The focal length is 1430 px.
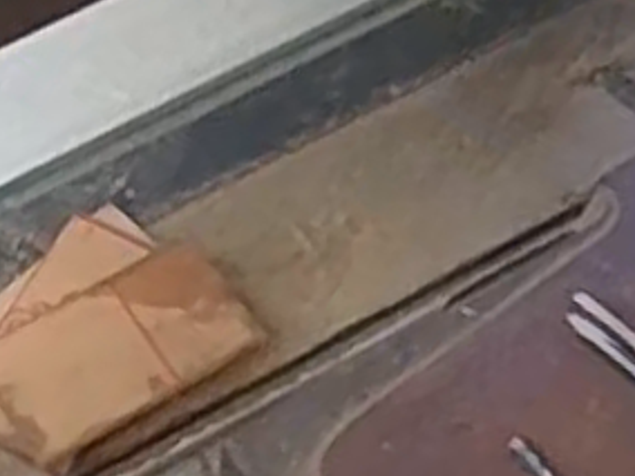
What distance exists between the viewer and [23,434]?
35.9 cm

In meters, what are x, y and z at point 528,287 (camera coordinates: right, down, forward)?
(0.040, 0.010, 0.280)

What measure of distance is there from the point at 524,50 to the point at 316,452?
0.690 feet

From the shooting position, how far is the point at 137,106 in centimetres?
43.2

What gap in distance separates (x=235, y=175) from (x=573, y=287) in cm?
15.3

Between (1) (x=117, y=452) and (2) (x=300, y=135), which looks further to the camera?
(2) (x=300, y=135)

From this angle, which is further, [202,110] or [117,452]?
[202,110]

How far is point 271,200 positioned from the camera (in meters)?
0.408

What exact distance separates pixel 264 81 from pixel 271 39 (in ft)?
0.064

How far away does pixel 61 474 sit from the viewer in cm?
35.9

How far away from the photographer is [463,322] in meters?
0.275

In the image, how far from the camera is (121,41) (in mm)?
443

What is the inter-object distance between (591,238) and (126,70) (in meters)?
0.196

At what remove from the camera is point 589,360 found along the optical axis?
0.883 feet

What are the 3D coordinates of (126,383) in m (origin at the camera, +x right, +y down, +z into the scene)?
(-0.050, 0.038, 0.369)

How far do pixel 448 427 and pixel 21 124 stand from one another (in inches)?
8.30

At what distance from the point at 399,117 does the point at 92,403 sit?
12.7 centimetres

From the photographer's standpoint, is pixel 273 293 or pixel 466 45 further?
pixel 466 45

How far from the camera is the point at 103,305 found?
14.87 inches

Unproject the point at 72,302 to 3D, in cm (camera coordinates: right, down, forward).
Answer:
(-6.5, 1.7, 37.7)

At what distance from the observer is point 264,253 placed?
1.310ft
